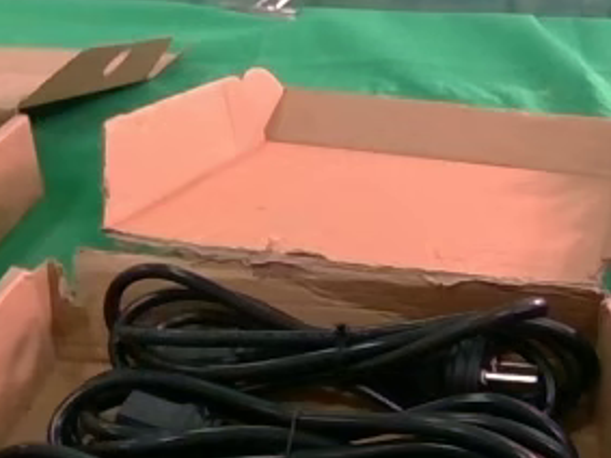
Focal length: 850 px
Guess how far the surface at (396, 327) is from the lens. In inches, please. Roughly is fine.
13 inches
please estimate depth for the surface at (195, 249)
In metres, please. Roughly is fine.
0.39 metres
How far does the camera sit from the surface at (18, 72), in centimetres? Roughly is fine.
67 centimetres
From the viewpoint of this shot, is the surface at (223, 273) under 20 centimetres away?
nope
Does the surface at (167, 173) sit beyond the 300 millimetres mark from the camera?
yep
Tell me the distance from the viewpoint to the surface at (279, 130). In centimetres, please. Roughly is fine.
55 centimetres
